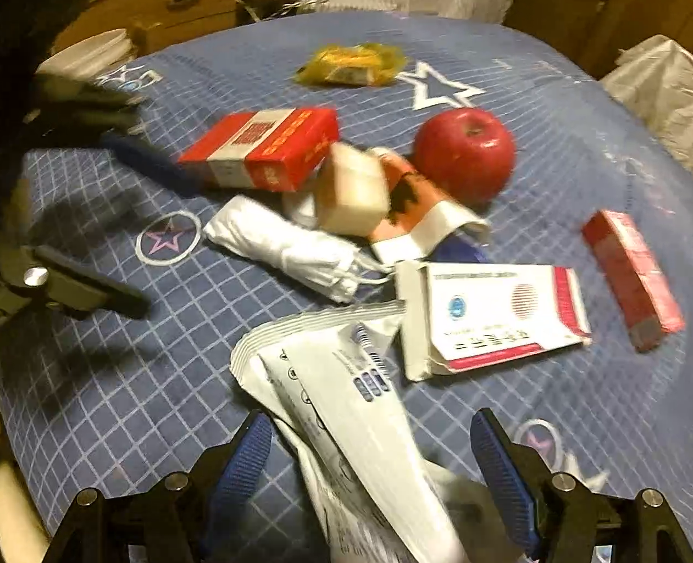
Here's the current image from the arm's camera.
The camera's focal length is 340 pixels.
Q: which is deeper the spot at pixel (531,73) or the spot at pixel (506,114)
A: spot at pixel (531,73)
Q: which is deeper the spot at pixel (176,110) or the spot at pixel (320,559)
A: spot at pixel (176,110)
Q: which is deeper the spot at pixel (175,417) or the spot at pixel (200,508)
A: spot at pixel (175,417)
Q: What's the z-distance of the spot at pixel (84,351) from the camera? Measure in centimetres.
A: 13.3
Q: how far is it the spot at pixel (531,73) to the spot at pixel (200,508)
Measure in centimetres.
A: 67.8
